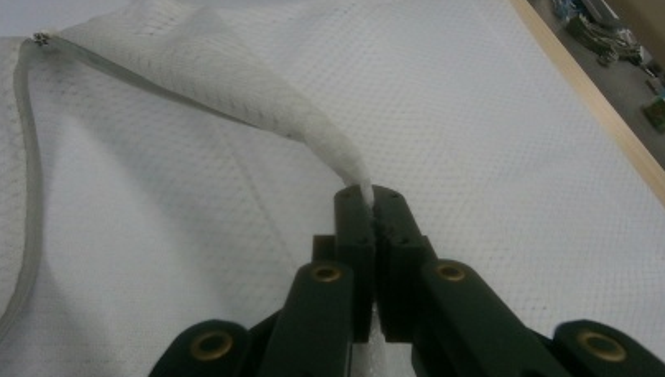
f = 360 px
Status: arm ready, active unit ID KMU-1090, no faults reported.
(1) What's farther from the viewpoint: the spot at (188, 190) or the spot at (469, 79)? Answer in JSON.
Solution: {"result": "spot at (469, 79)"}
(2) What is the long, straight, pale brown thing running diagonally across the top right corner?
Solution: A wood-coloured edge
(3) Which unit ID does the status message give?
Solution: KMU-1090
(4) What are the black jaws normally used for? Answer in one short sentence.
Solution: They are used to grip and hold objects.
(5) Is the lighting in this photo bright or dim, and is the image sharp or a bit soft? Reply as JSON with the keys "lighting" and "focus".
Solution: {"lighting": "dim", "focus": "a bit soft"}
